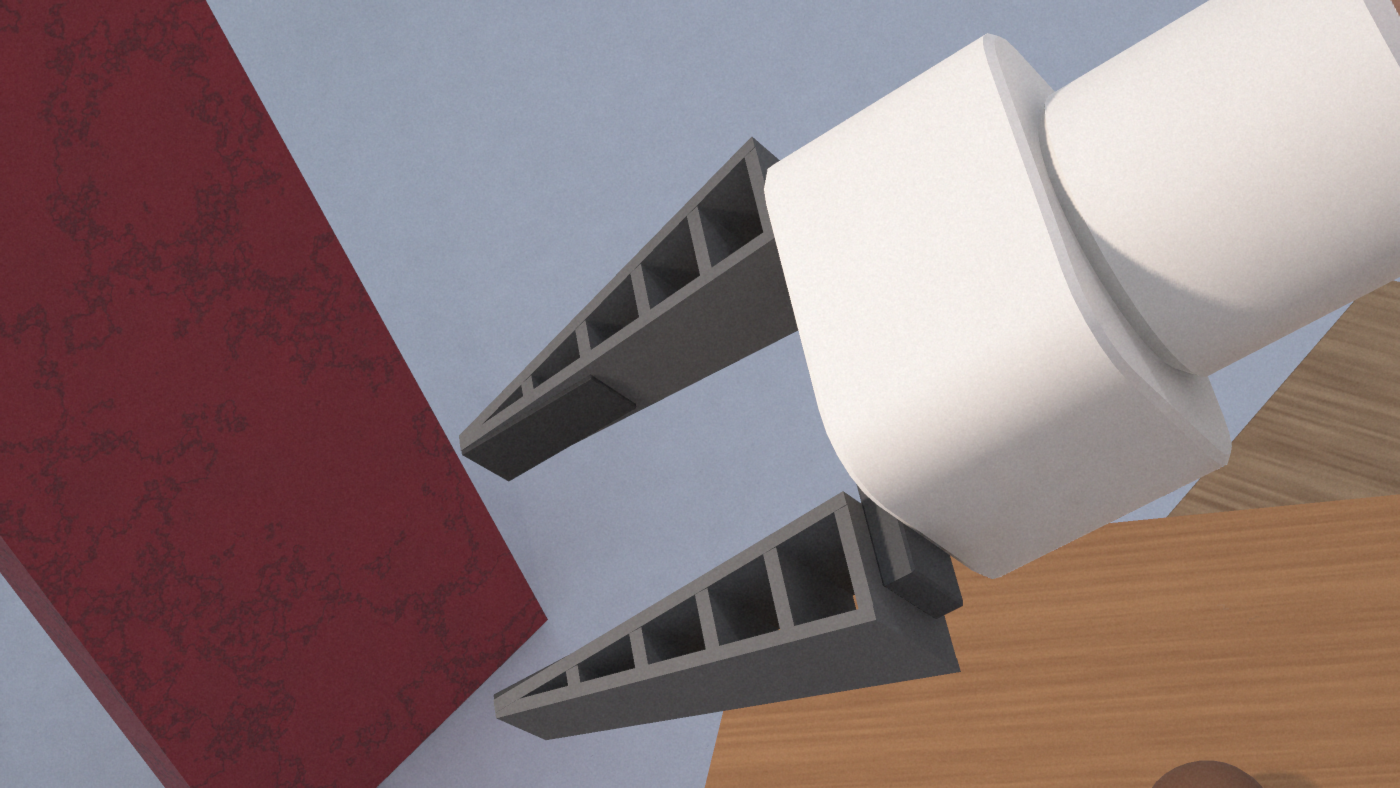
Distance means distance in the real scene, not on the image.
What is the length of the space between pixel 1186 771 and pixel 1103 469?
1.030 ft

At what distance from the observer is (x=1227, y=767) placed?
2.016ft

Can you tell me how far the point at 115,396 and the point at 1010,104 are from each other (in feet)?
5.123

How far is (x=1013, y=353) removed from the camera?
0.309 meters

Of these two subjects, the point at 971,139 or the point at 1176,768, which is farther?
the point at 1176,768

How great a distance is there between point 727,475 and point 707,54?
0.923 metres

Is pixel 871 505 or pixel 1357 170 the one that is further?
pixel 871 505

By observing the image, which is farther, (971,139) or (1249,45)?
(971,139)

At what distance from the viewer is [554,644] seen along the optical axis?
217.9 cm

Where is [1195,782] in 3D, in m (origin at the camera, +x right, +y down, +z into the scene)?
(0.143, 0.112, 0.609)

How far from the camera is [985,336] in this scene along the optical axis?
31.1cm

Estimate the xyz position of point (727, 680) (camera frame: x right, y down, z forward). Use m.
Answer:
(0.005, 0.047, 0.346)

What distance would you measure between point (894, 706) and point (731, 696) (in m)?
0.380

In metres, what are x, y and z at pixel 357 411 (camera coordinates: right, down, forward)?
(-0.319, 0.016, 1.968)

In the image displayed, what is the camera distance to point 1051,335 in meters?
0.306

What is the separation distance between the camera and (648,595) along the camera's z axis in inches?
86.09

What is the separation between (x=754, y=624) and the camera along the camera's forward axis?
13.94 inches

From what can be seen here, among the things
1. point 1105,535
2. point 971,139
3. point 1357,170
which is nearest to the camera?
point 1357,170

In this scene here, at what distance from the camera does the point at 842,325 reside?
0.327 metres

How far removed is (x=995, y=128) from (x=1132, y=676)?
409mm

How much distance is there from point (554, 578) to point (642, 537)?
10.4cm

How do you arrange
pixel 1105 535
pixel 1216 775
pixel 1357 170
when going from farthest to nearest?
pixel 1105 535, pixel 1216 775, pixel 1357 170

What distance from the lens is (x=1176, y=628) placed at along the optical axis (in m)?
0.708
